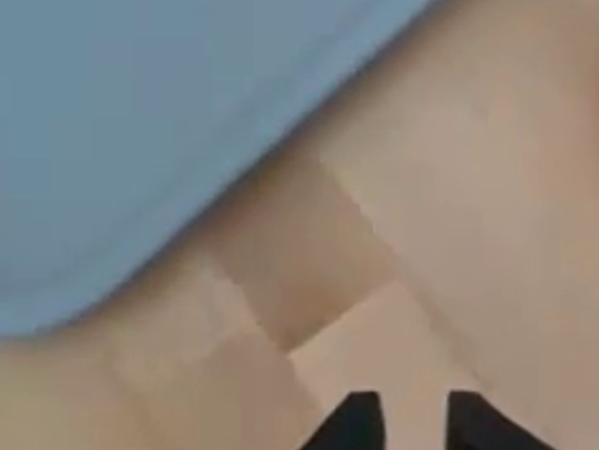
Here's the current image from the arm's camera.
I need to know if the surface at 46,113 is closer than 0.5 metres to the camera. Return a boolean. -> true
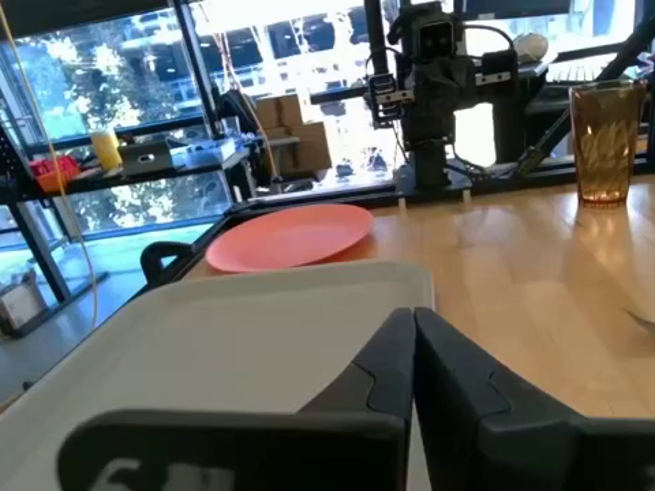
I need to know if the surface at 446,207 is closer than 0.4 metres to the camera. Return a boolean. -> false
